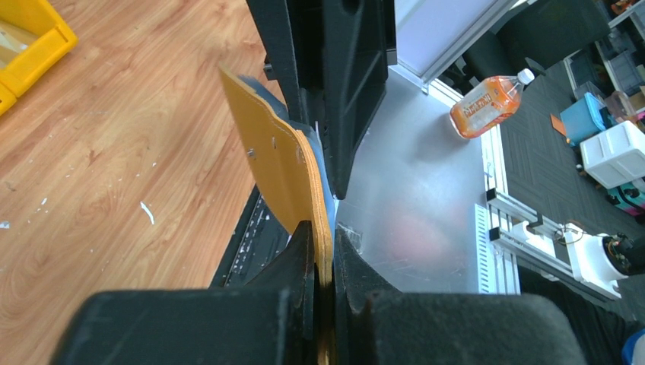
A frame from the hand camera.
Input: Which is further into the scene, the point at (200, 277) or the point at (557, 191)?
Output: The point at (557, 191).
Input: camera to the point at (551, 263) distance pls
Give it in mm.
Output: 772 millimetres.
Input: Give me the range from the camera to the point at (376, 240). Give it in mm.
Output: 578 millimetres.
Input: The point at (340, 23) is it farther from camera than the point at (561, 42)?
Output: No.
